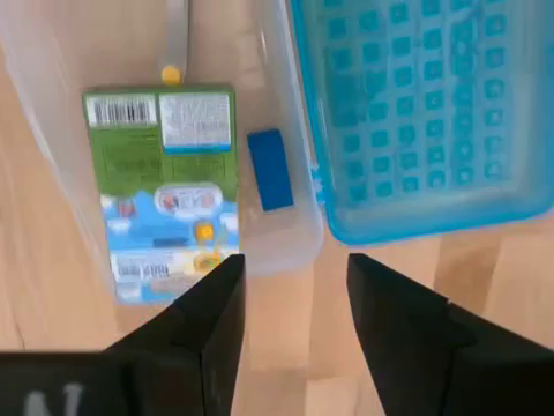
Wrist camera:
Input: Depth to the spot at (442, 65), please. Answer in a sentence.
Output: From the lens, the spot at (442, 65) is about 21.8 cm away.
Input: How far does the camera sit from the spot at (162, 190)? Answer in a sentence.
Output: The distance between the lens and the spot at (162, 190) is 18.7 cm.
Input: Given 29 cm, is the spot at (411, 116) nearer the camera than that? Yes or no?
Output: Yes.
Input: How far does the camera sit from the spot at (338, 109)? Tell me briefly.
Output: The spot at (338, 109) is at a depth of 22.5 cm.
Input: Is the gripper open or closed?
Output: It is open.
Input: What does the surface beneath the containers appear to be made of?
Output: The surface appears to be made of wood.
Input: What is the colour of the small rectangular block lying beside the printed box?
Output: Dark blue.
